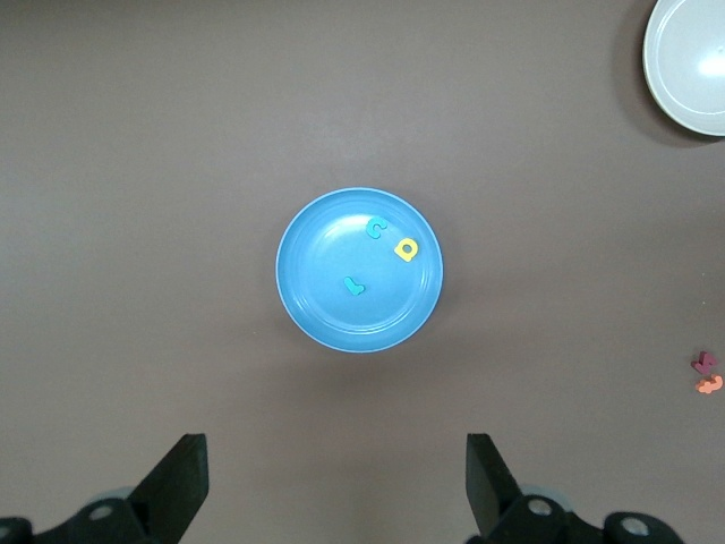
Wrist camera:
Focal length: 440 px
<question>What is the two-direction offset between the gripper axis and the blue plate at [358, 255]?
[A] 0 mm right / 56 mm down [B] 0 mm right / 56 mm up</question>
<answer>[B] 0 mm right / 56 mm up</answer>
<question>Tell me how much farther the gripper must advance to line up with the blue plate.
[A] 378 mm [B] 570 mm [C] 250 mm</question>
<answer>[A] 378 mm</answer>
